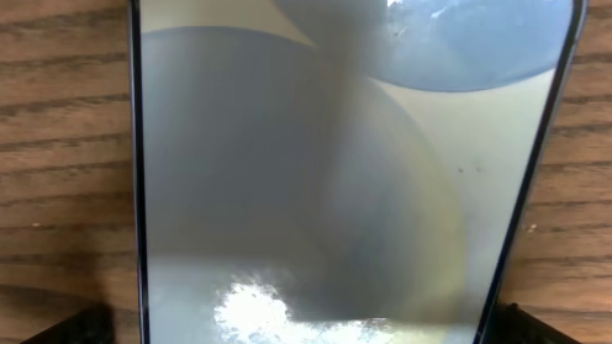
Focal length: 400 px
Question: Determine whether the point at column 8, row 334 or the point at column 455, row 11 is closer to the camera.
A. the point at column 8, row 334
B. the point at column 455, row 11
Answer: B

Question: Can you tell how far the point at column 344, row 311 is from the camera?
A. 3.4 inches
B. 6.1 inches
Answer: A

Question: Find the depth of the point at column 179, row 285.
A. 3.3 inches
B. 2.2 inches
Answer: A

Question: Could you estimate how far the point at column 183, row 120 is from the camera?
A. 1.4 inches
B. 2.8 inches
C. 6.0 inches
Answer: B

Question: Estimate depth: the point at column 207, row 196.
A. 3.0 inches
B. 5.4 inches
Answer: A

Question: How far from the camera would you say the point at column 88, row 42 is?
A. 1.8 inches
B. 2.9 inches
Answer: B

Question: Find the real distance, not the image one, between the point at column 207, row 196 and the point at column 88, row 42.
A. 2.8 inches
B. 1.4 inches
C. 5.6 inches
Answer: B

